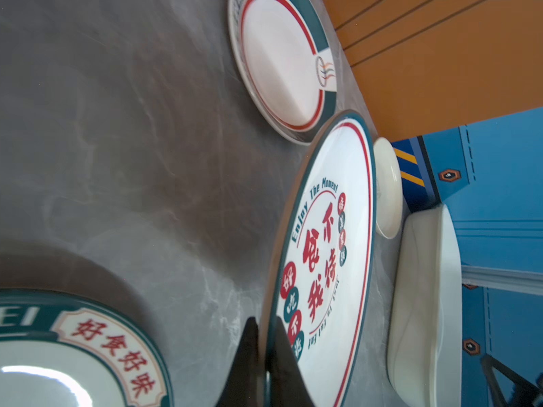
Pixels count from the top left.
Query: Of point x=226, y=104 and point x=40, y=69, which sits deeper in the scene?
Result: Point x=226, y=104
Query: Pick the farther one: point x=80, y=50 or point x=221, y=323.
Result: Point x=221, y=323
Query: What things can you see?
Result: There are three plates, a dark gripper, white containers, and blue and orange panels.
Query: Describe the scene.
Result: A dark gripper holds a round plate tilted nearly on edge, with red characters and a green and red rim. Two more plates lie on a grey marbled surface, one at the top and one at the lower left. White containers and blue and orange panels are on the right.
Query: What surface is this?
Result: A grey marbled surface
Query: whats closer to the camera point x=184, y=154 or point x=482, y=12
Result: Point x=184, y=154
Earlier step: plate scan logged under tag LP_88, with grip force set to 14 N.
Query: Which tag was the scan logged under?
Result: LP_88
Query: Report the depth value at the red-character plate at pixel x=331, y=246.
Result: About 0.178 meters
